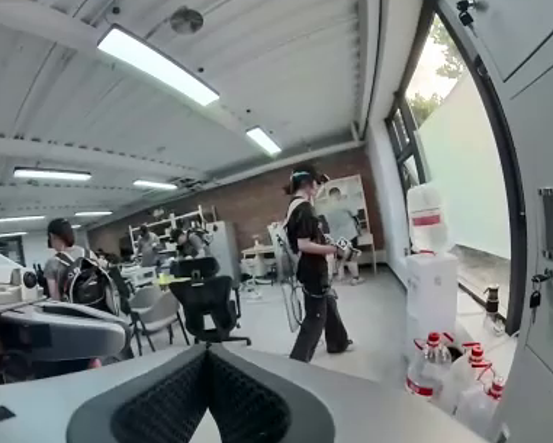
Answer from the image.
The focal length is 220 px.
Prompt: In terms of distance from the camera, does the surface at (128, 102) exceed the surface at (160, 147)?
Response: No

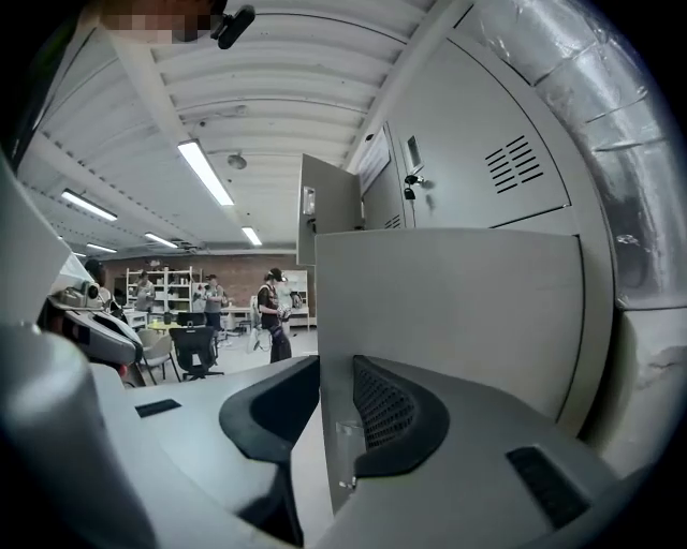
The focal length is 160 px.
Prompt: In terms of distance from the camera, does the surface at (271, 261) exceed the surface at (210, 228)?
Response: Yes

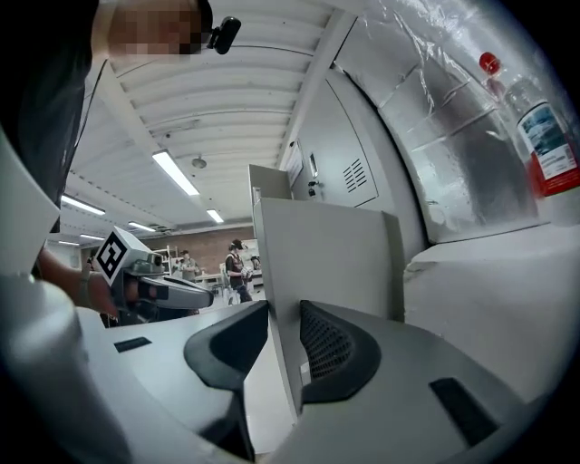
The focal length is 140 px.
Prompt: In terms of distance from the camera, does the surface at (385, 183) exceed the surface at (217, 177)?
Response: No

